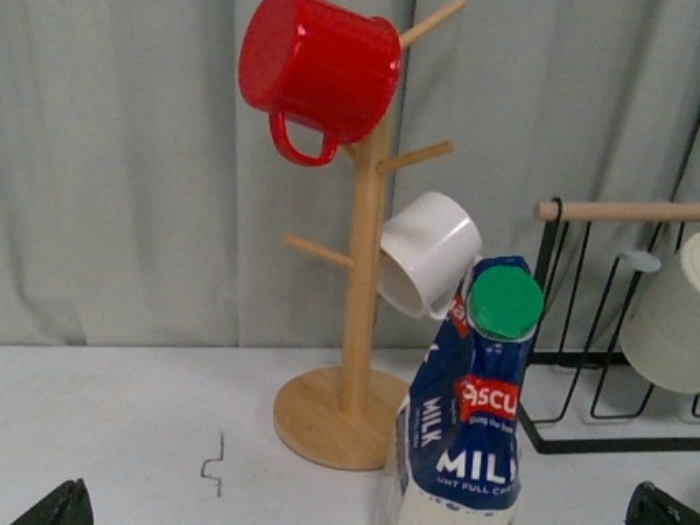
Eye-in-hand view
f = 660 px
Quick one: is the cup at (430, 241) leftward of the tool tip? Write 1 for yes and 0 for no.
=> 0
How far forward along the approach axis does the cup at (430, 241) sit relative to the gripper's fingertips, in centimetres?
=> 35.0 centimetres
